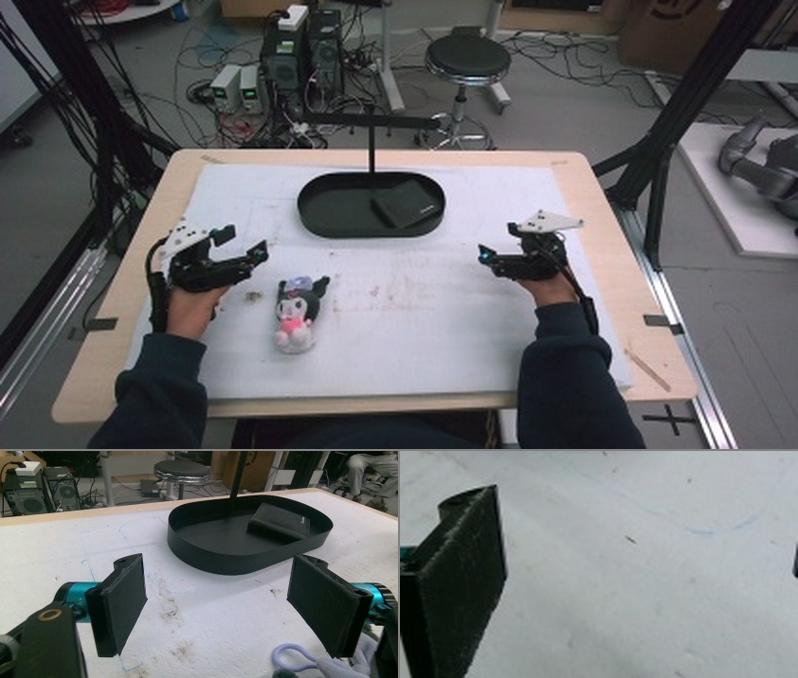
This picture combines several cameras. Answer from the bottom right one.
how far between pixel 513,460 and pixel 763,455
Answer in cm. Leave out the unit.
14
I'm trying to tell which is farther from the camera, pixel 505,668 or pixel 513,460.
pixel 513,460
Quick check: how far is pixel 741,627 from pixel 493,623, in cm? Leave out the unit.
10
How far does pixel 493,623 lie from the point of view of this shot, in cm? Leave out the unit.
17
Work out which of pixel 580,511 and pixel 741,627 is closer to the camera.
pixel 741,627
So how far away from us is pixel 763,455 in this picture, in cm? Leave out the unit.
24
